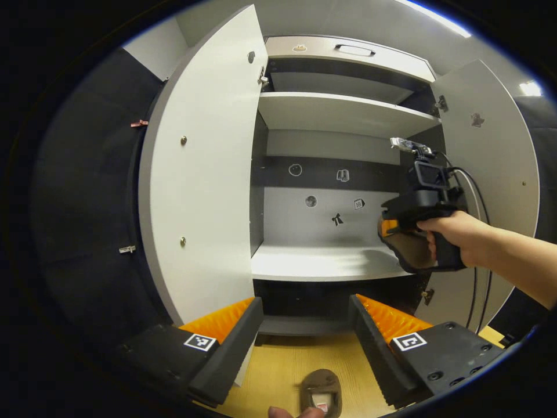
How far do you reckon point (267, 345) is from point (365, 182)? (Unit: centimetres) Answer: 71.0cm
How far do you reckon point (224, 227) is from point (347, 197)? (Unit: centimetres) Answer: 48.1cm
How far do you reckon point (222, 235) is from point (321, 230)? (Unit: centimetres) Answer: 44.7cm
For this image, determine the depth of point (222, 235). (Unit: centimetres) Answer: 24.6cm
